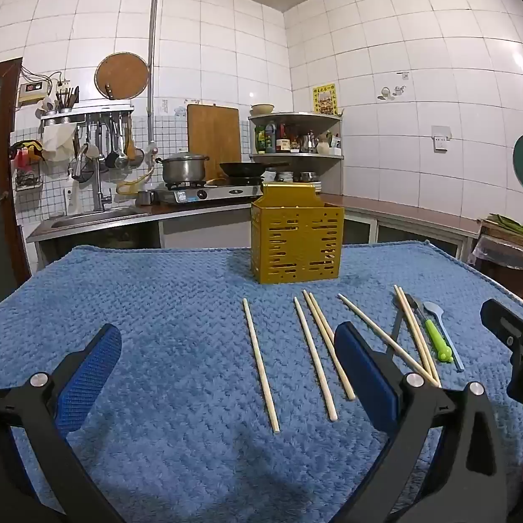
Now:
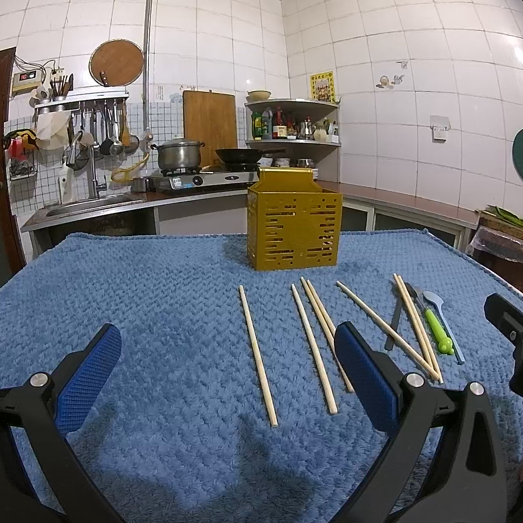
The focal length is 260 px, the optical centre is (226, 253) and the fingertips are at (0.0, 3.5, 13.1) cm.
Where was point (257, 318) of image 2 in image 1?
[261, 330]
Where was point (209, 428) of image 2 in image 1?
[214, 434]
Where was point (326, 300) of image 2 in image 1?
[328, 312]
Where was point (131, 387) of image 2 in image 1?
[138, 395]
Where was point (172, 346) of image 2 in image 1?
[178, 356]
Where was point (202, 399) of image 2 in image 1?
[206, 406]
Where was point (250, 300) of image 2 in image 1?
[254, 312]
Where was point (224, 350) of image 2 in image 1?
[228, 360]
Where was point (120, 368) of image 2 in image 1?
[127, 376]
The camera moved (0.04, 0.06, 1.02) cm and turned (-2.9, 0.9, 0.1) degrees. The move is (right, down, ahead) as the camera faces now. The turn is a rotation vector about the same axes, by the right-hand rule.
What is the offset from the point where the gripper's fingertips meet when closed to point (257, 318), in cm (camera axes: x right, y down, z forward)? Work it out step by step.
In image 1: (261, 330)
Lens distortion: small
Corrected for the turn = (261, 330) rotated by (2.9, -0.9, -0.1) degrees = (257, 316)
Parallax in y = 316 - 318 = -2 px, too small to triangulate
Depth ≈ 29.9 cm
Right of the camera ≈ 3.8 cm
Down from the camera ≈ 7.7 cm
From the fingertips = (right, down, depth) - fingertips = (3.8, 7.7, 29.9) - (0.0, 3.5, 13.1) = (3.8, 4.2, 16.8) cm
Between the fingers? no
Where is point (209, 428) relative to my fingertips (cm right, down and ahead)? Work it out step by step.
In image 1: (214, 434)
Lens distortion: too large to triangulate
Depth ≈ 16.4 cm
Right of the camera ≈ -1.2 cm
Down from the camera ≈ 13.3 cm
From the fingertips = (right, down, depth) - fingertips = (-1.2, 13.3, 16.4) - (0.0, 3.5, 13.1) = (-1.2, 9.8, 3.3) cm
Between the fingers? no
